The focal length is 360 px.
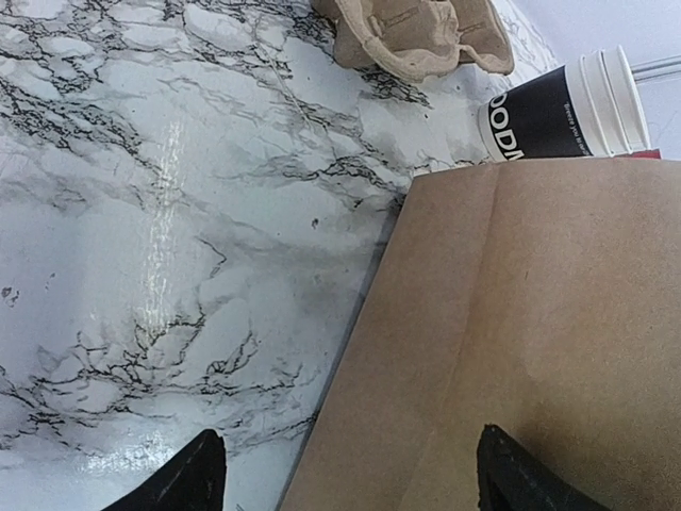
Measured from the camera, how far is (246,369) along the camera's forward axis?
15.3 cm

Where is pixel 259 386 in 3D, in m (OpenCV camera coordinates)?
(-0.041, 0.058, 0.156)

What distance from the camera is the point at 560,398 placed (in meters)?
0.089

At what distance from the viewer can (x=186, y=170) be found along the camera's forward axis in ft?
0.461

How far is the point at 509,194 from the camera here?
0.451 feet

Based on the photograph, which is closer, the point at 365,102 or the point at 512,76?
the point at 365,102

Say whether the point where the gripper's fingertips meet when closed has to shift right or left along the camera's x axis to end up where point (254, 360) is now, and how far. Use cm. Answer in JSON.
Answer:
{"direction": "left", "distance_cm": 4.3}

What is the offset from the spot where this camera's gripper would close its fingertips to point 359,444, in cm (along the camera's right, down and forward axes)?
(0.4, 2.5, 4.9)

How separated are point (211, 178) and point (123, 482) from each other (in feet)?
0.456

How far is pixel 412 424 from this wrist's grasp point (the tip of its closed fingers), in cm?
4.3

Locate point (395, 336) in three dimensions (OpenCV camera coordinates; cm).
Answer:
(2.1, 3.2, 15.4)

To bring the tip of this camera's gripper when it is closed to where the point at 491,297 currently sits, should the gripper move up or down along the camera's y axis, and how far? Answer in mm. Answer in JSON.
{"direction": "up", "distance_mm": 40}

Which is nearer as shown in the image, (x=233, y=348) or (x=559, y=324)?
(x=559, y=324)

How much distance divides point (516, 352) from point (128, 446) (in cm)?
15.4

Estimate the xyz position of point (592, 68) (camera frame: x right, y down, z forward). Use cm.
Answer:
(18.2, -14.4, 19.7)

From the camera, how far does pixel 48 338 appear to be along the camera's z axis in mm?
101

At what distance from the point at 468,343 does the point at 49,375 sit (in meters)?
0.161

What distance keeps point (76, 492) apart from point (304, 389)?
0.121m

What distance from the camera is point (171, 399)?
0.429 ft

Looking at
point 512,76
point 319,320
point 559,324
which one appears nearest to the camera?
point 559,324

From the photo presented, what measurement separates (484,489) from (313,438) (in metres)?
0.099

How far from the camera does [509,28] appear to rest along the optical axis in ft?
1.291

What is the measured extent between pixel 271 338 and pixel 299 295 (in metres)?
0.025

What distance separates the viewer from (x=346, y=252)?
192 millimetres

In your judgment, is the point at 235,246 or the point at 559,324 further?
the point at 235,246

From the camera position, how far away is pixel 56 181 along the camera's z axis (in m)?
0.105

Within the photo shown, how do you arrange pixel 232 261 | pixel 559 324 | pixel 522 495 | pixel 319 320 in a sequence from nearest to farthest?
1. pixel 522 495
2. pixel 559 324
3. pixel 232 261
4. pixel 319 320
